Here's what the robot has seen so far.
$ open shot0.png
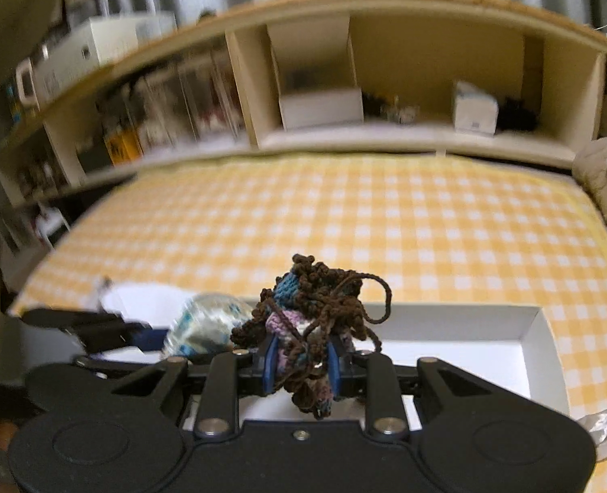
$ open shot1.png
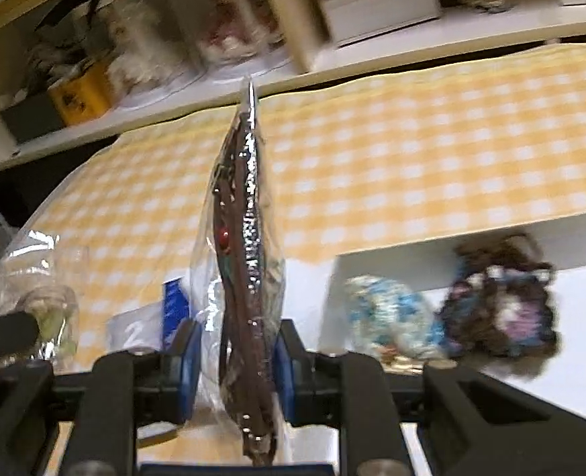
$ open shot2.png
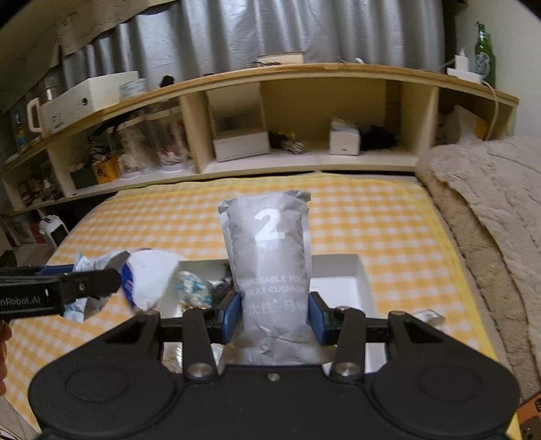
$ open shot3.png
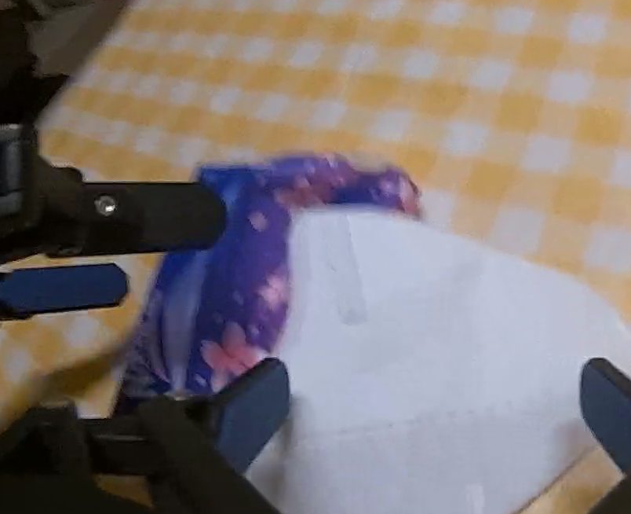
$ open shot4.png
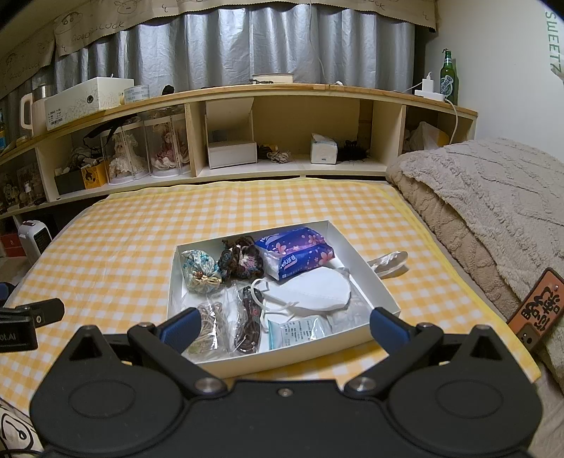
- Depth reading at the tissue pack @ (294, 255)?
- Approx. 45.8 cm
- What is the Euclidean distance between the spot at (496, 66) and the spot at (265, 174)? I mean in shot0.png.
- Approx. 62.9 cm
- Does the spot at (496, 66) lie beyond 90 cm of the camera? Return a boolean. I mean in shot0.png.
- False
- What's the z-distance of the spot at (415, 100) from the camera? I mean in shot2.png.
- Approx. 62.9 cm
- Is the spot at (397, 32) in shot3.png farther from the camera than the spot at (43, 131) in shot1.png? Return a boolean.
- False
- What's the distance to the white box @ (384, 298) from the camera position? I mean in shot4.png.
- Approx. 37.4 cm
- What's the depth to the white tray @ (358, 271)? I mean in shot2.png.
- Approx. 39.4 cm
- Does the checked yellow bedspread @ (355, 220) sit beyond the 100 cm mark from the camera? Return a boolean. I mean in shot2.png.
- False
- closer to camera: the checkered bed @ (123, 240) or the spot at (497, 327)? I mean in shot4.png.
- The spot at (497, 327)
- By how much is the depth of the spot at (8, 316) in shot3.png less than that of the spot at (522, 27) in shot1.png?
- 38.0 cm
